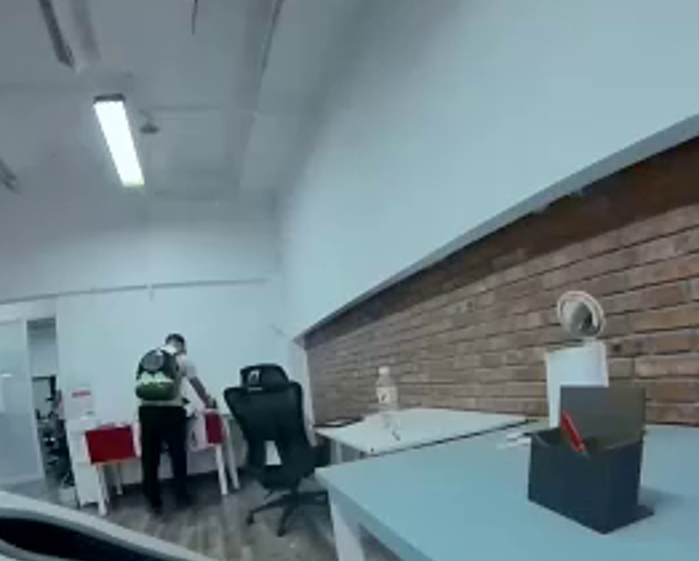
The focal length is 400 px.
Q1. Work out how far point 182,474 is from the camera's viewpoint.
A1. I'd estimate 2.74 metres.

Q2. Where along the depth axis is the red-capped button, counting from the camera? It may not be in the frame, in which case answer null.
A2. null

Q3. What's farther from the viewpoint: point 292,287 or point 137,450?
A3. Point 292,287 lies farther out.

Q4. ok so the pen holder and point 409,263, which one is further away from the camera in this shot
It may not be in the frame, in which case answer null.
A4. Probably point 409,263.

